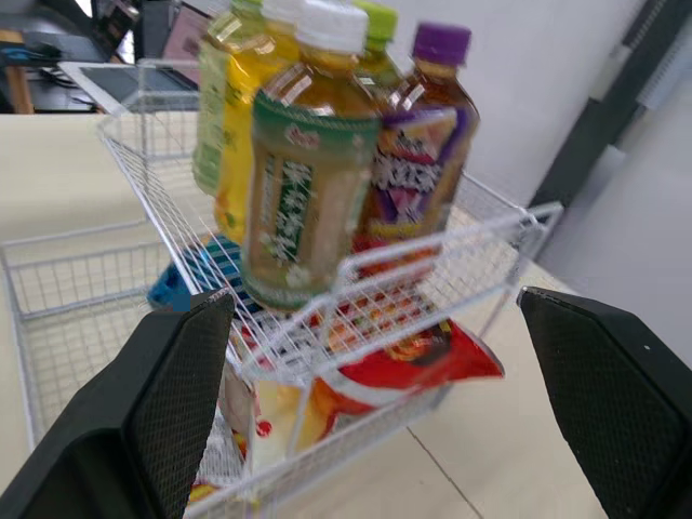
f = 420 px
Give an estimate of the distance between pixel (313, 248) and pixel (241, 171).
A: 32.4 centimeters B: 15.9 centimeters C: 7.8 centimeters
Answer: C
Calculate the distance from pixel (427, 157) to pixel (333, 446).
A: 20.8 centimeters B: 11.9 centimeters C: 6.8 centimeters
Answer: A
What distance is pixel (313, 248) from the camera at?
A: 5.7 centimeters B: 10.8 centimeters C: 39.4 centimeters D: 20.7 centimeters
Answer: D
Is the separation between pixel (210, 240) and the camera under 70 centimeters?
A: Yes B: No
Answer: A
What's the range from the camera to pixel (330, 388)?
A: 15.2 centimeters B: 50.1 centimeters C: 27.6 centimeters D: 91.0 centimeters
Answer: C
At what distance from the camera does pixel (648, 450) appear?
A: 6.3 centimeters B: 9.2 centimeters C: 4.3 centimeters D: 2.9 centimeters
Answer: A
